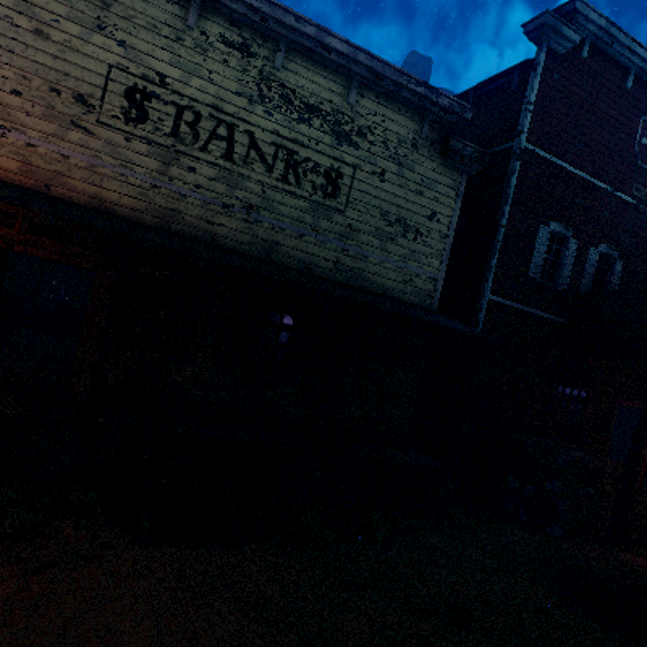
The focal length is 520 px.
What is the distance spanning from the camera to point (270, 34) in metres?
10.2

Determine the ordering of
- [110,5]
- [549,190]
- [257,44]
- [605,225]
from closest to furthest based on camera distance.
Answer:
[110,5]
[257,44]
[549,190]
[605,225]

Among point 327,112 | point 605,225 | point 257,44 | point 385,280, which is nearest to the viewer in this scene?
point 257,44

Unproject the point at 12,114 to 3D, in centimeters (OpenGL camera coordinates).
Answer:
(-504, 338, -865)

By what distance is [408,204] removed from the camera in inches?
466

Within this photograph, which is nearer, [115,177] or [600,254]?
[115,177]

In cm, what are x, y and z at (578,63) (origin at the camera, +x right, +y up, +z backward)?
(680, 689, -1382)

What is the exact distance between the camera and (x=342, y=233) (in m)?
11.2

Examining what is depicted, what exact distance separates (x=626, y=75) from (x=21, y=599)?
1779 centimetres

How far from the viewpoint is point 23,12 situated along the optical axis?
863cm

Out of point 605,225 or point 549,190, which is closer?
point 549,190

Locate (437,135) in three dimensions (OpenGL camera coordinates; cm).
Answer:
(265, 433, -1202)

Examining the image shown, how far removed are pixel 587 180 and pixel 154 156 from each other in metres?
11.4

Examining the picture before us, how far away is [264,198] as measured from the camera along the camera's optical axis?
10449 mm

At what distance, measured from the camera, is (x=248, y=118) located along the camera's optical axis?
402 inches

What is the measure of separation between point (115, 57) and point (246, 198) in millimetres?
3191

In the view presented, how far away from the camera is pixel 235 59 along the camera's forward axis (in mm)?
10053

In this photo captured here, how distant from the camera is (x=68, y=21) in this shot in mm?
8901

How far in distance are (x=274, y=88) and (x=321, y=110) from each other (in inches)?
41.4

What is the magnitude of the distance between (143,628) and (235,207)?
7.47m

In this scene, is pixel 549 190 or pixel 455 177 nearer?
pixel 455 177

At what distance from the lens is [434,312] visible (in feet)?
37.8

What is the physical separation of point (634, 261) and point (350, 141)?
990 cm
